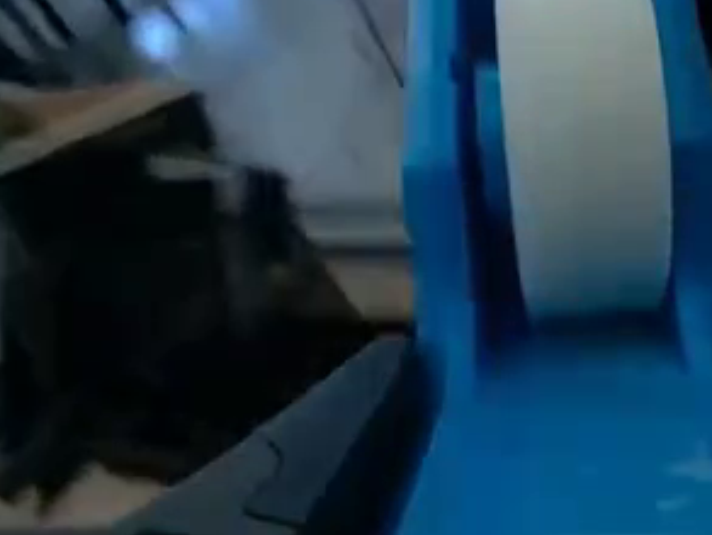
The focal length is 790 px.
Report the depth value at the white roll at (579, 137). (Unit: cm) About 8.9 cm.
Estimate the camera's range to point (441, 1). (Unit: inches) Estimated at 4.1 in.
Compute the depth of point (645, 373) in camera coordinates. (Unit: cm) Somewhere near 8.8 cm.
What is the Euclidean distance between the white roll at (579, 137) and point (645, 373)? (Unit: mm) They're about 28 mm apart.
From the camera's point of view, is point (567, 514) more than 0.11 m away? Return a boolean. False
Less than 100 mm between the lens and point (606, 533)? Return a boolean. True
